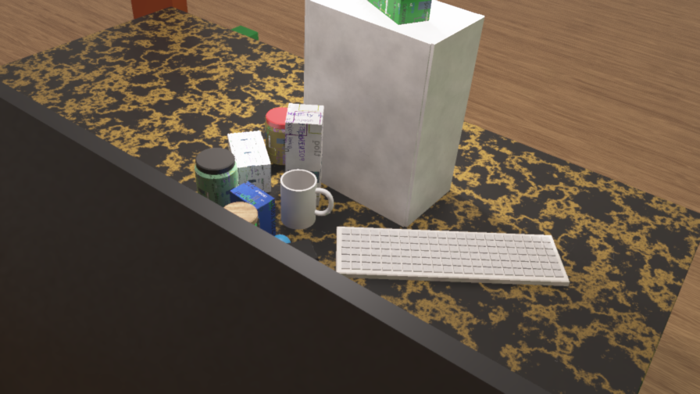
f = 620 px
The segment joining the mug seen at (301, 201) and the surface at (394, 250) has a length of 20 centimetres.
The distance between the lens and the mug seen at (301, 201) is 119 centimetres.
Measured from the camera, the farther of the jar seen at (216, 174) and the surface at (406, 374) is the jar seen at (216, 174).
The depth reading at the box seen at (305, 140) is 120 centimetres.
